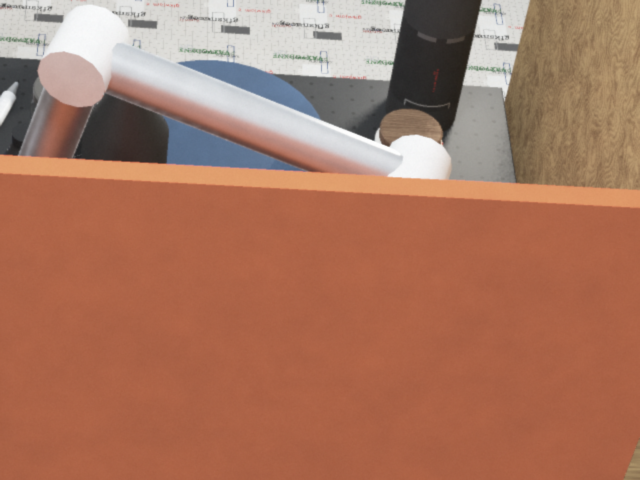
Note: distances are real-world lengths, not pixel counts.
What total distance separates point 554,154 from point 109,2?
4.670 ft

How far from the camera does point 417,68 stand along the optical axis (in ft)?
7.437

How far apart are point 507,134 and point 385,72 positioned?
100.9 cm

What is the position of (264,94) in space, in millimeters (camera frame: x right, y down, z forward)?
(-68, -178, 2340)

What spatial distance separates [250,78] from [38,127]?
633 mm

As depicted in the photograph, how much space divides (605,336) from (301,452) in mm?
305

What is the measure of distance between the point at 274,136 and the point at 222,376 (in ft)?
0.726

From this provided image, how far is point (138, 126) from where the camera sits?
1911 mm

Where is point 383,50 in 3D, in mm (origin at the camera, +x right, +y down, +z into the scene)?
(112, -335, 3387)

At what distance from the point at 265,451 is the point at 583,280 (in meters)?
0.350

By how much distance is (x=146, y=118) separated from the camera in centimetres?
191.5

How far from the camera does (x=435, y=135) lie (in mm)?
2178

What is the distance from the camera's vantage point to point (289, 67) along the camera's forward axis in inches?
130.96

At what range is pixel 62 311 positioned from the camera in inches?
63.17

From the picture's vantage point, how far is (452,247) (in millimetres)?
1566

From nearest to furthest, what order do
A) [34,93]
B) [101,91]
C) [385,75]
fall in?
[101,91]
[34,93]
[385,75]

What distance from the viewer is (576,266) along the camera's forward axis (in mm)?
1589

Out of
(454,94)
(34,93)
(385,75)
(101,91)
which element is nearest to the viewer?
(101,91)

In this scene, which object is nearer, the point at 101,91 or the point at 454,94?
the point at 101,91

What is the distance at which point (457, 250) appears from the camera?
156.9 centimetres

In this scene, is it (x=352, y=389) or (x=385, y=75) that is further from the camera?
(x=385, y=75)

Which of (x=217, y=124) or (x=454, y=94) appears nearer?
(x=217, y=124)

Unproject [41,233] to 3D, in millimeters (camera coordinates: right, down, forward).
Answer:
(-223, -5, 1535)
